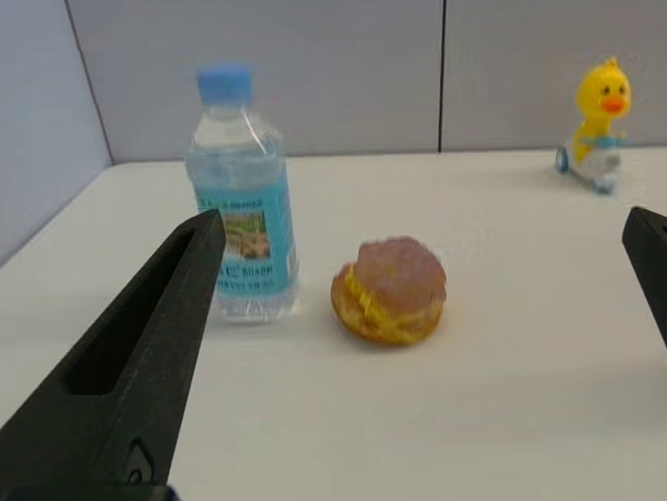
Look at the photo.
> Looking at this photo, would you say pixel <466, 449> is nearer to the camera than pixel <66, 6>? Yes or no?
Yes
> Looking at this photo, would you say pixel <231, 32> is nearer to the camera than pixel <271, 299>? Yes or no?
No
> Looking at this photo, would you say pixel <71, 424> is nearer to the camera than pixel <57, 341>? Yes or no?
Yes
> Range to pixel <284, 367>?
0.348 m
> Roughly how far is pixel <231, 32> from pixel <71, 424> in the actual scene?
0.589 m
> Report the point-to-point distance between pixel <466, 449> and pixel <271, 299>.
0.170 m
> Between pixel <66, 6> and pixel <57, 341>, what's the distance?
0.391 m
